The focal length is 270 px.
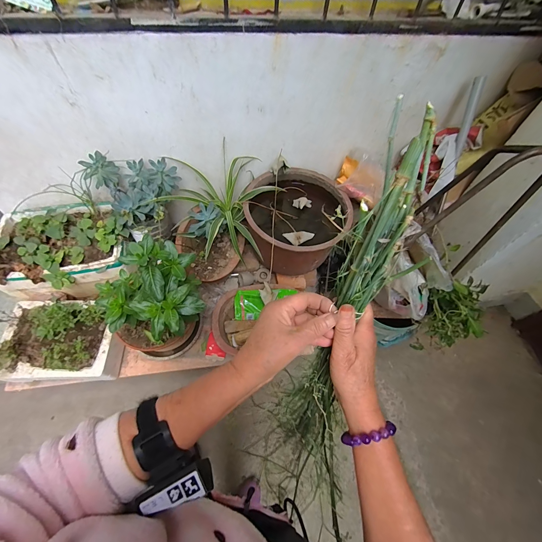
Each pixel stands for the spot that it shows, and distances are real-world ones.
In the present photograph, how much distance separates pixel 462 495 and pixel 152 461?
152.0cm

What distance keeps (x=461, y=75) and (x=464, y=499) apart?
1682mm

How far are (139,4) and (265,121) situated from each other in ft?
1.44

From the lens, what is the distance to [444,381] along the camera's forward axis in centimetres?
141.2

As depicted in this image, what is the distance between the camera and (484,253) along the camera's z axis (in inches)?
39.64

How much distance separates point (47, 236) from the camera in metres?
1.01

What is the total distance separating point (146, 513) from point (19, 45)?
40.04 inches

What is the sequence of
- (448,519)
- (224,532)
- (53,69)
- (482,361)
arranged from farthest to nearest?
(482,361), (448,519), (53,69), (224,532)

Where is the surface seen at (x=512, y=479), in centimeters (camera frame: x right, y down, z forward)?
(105.2, 90.8, 117.1)

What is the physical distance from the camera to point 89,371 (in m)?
0.90

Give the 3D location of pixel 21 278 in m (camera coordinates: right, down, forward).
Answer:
(-0.874, 0.025, 0.940)

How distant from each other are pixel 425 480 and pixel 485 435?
0.38m

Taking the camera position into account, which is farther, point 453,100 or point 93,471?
point 453,100

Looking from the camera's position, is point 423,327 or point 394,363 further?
point 394,363

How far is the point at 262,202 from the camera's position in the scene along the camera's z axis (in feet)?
3.87

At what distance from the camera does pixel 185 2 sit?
2.358 ft

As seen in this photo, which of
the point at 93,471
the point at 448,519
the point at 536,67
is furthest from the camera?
the point at 448,519

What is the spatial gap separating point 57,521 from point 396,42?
3.953 feet

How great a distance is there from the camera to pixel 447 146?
3.214 feet

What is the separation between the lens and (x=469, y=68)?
910 millimetres

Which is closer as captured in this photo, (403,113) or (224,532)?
(224,532)

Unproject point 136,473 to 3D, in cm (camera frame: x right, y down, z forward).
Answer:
(-13.0, 19.6, 25.9)

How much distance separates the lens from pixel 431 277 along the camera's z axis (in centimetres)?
81.1
